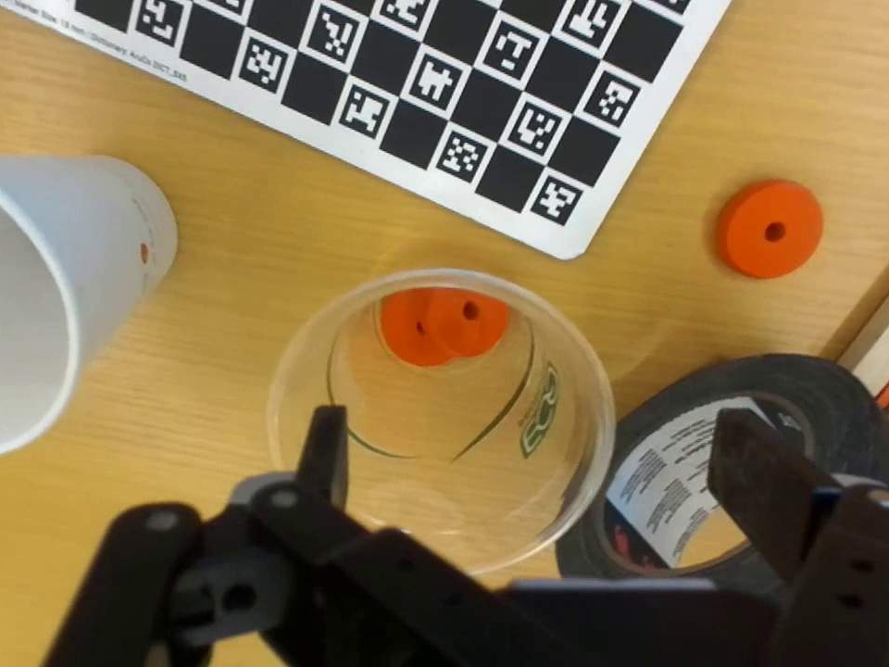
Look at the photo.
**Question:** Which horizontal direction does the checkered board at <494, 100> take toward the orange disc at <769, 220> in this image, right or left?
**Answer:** Right.

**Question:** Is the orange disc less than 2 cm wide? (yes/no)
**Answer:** No.

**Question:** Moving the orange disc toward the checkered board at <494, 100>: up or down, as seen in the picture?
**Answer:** Up.

